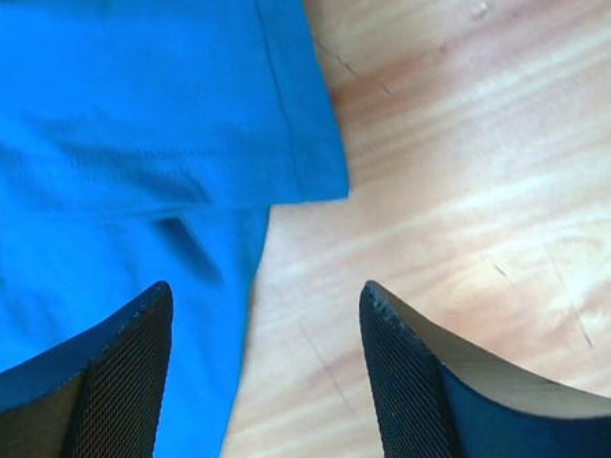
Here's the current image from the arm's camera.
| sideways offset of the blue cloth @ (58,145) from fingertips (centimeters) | left by 7.2 |
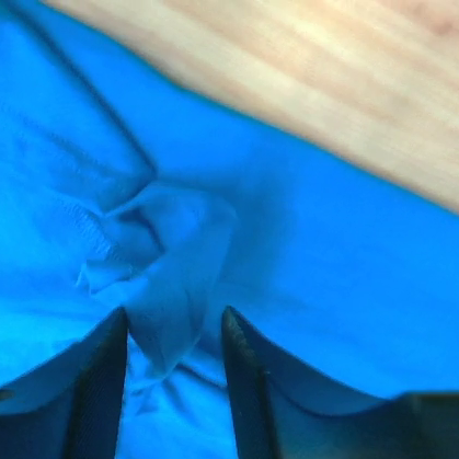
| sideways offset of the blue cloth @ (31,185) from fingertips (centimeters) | left by 5.7 |
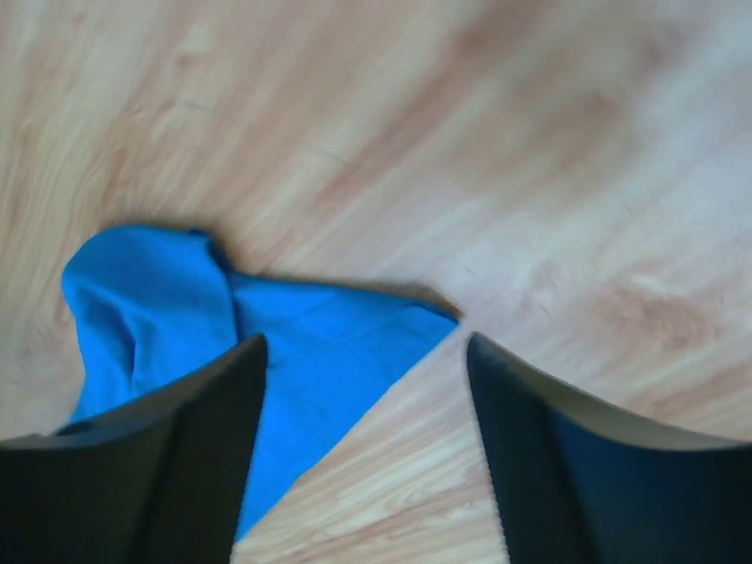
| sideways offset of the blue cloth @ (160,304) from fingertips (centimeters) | left by 13.9 |
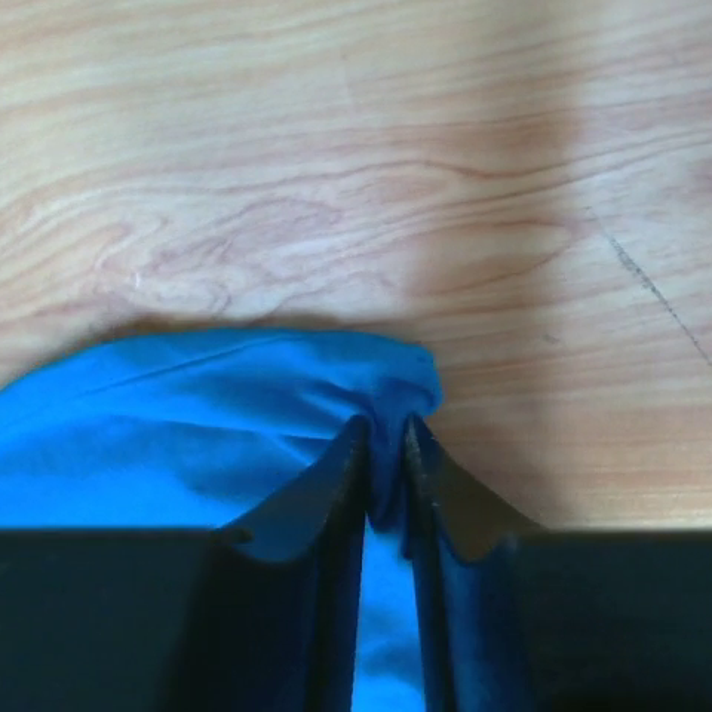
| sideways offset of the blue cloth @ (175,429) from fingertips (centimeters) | left by 6.0 |
